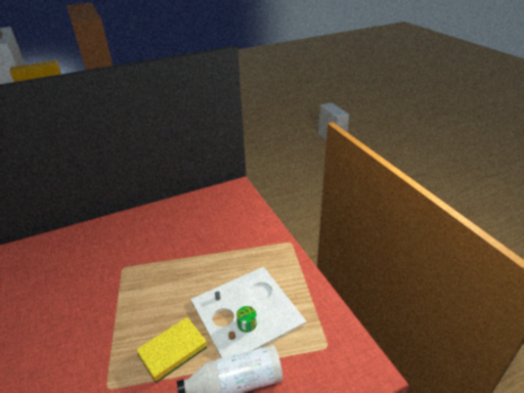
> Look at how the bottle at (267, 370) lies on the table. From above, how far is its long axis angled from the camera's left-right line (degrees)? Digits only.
15
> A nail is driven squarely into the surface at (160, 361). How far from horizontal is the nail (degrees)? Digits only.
90
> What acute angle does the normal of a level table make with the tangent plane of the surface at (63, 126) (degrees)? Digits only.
0
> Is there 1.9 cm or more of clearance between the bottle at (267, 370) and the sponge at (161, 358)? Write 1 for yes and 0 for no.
1
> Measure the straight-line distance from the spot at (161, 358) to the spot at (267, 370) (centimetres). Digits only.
20.8
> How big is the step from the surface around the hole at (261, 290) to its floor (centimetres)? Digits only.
0.7
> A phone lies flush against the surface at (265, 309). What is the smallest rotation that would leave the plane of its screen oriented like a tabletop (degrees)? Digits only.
0
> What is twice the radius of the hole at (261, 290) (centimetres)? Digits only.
5.1
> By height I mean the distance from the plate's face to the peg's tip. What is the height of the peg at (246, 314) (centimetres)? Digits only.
3.2
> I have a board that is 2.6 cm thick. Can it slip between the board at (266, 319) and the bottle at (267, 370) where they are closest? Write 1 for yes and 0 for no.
0
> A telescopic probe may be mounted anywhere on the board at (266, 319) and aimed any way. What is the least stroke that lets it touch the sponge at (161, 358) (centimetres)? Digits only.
1.4
